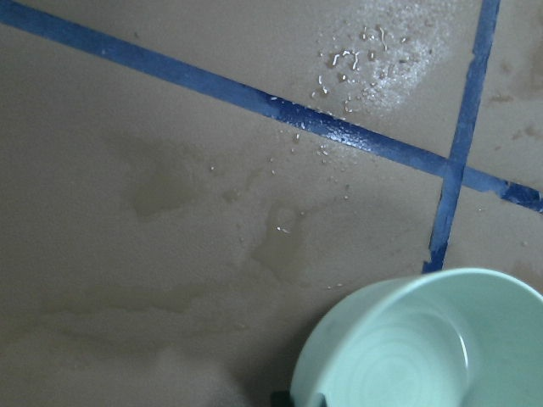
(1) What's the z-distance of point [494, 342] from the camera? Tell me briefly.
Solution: Its depth is about 172mm.
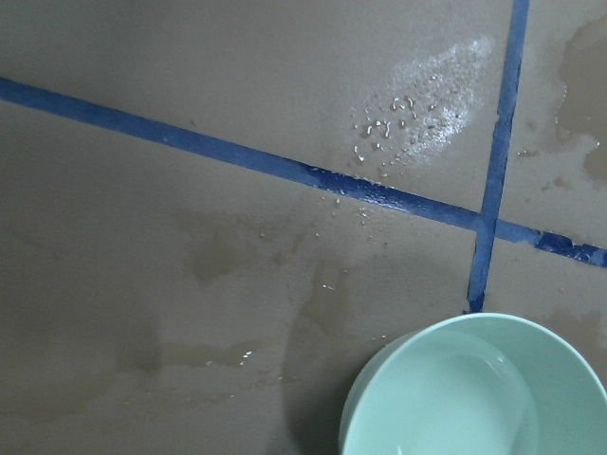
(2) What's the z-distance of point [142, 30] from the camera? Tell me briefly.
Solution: Its depth is about 207mm.
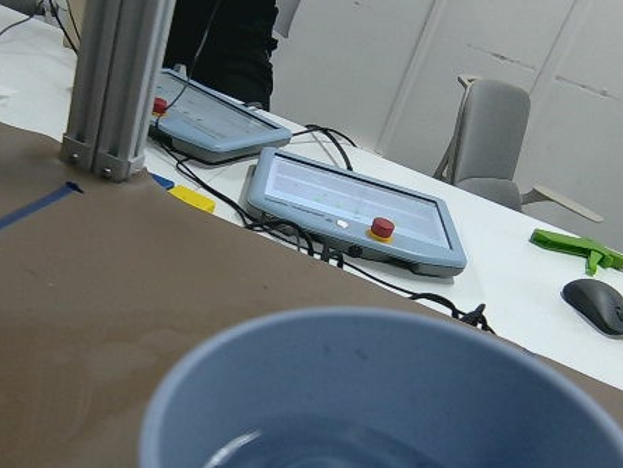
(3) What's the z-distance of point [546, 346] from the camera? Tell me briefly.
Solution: Its depth is about 782mm.
